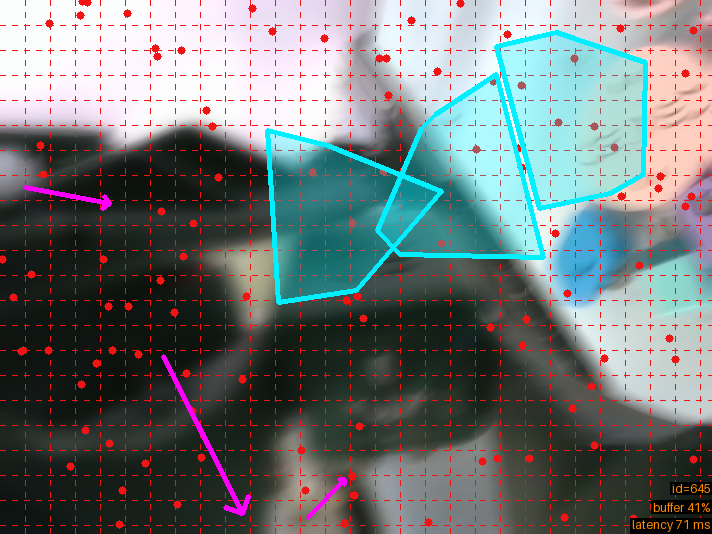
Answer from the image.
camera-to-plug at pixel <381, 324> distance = 114 mm
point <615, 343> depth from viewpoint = 349 mm
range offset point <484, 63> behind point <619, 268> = 134 mm
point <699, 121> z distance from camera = 254 mm
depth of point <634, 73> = 289 mm
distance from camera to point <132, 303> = 175 mm
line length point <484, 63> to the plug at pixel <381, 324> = 437 mm
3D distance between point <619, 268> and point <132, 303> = 317 mm
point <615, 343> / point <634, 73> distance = 191 mm
